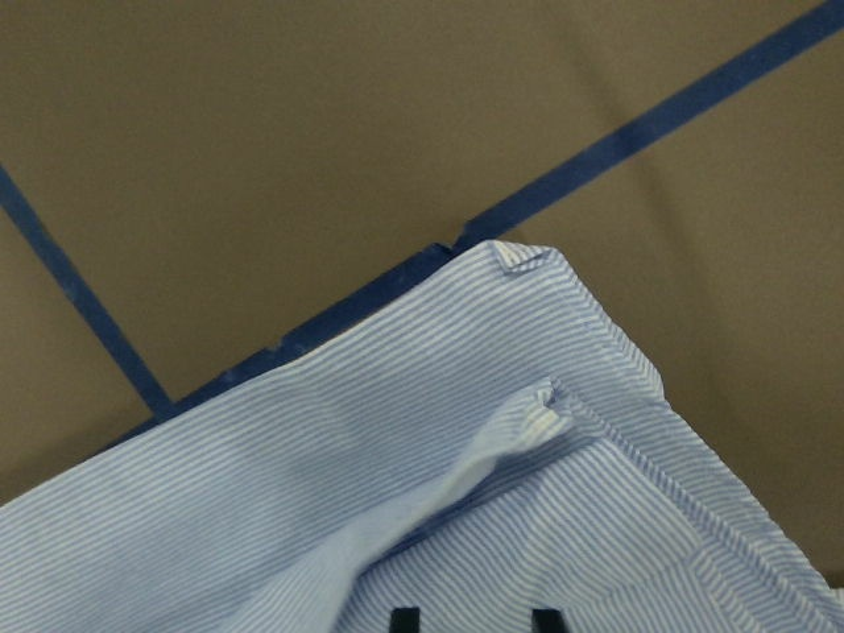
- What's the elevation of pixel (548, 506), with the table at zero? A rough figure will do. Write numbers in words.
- two centimetres
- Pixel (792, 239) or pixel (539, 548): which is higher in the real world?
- pixel (539, 548)
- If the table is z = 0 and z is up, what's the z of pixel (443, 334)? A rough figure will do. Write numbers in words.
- two centimetres
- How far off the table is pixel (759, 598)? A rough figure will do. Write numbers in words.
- two centimetres
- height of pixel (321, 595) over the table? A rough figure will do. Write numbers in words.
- three centimetres
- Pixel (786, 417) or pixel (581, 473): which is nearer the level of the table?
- pixel (786, 417)
